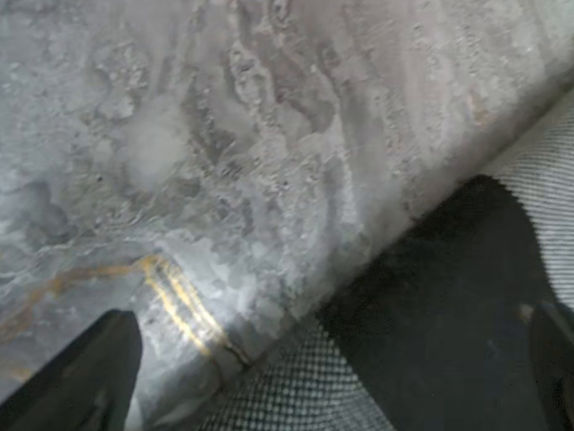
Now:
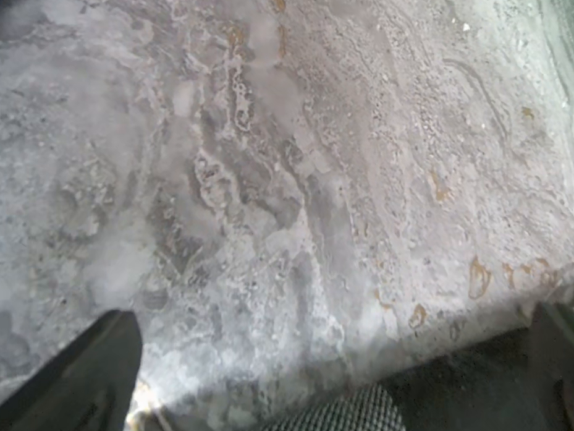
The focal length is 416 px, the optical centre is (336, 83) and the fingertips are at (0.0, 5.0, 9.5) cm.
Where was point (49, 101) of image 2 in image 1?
out of view
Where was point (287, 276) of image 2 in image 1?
[318, 180]
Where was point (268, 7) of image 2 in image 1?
out of view
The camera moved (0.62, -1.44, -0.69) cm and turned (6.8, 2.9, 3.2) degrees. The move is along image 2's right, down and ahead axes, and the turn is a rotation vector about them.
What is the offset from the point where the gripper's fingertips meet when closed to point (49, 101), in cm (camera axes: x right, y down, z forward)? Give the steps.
Same point in image 1: out of view, so can't triangulate
Depth by eye ≈ 11.4 cm
Right of the camera = (x - centre x) * depth / focal length = (49 - 336) * 11.4 / 416 = -7.9 cm
Down from the camera = (y - centre y) * depth / focal length = (101 - 83) * 11.4 / 416 = 0.5 cm
Offset = (right, down, depth) - fingertips = (-7.9, 0.5, 11.4) - (0.0, 5.0, 9.5) = (-7.9, -4.5, 1.9) cm
Between the fingers? no
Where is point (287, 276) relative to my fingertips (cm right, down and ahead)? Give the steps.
Same point in image 1: (318, 180)
Lens distortion: small, but non-square pixels can throw off triangulation
Depth by eye ≈ 14.0 cm
Right of the camera ≈ -1.7 cm
Down from the camera ≈ 6.1 cm
Offset = (right, down, depth) - fingertips = (-1.7, 6.1, 14.0) - (0.0, 5.0, 9.5) = (-1.7, 1.1, 4.5) cm
Between the fingers? no
